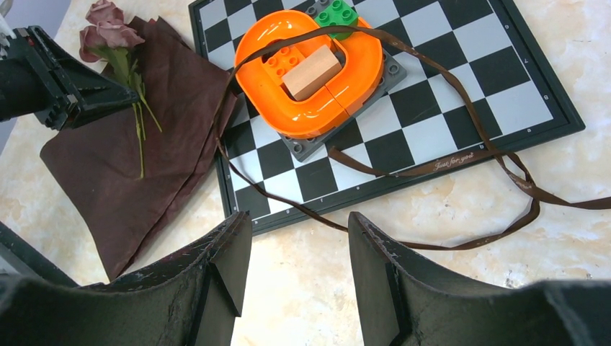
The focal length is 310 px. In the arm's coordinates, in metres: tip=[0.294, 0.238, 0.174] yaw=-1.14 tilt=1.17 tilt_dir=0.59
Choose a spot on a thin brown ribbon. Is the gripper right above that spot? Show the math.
Thin brown ribbon: at (465, 158)
Where the gripper would land: (360, 239)
Gap right in the image ≈ 0.094 m
Gap up in the image ≈ 0.060 m
Image right, in the arm's axes = (cos(yaw), sin(yaw)) = (cos(-1.14), sin(-1.14)) = (0.418, -0.909)
Image up, in the arm's axes = (-sin(yaw), cos(yaw)) = (0.909, 0.418)
Move = gap right × image right + gap up × image up = 0.094 × (0.418, -0.909) + 0.060 × (0.909, 0.418) = (0.094, -0.060) m
Target = tip + move = (0.294, 0.238) + (0.094, -0.060) = (0.388, 0.178) m
Distance to move = √(0.094² + (-0.060)²) = 0.112 m
Lined up (within 0.02 m)? 0.112 ≥ 0.02, so no
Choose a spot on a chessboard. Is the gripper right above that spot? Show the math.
Chessboard: at (472, 34)
Where the gripper would land: (360, 239)
Gap right in the image ≈ 0.113 m
Gap up in the image ≈ 0.172 m
Image right, in the arm's axes = (cos(yaw), sin(yaw)) = (cos(-1.14), sin(-1.14)) = (0.418, -0.909)
Image up, in the arm's axes = (-sin(yaw), cos(yaw)) = (0.909, 0.418)
Move = gap right × image right + gap up × image up = 0.113 × (0.418, -0.909) + 0.172 × (0.909, 0.418) = (0.204, -0.031) m
Target = tip + move = (0.294, 0.238) + (0.204, -0.031) = (0.498, 0.207) m
Distance to move = √(0.204² + (-0.031)²) = 0.206 m
Lined up (within 0.02 m)? 0.206 ≥ 0.02, so no
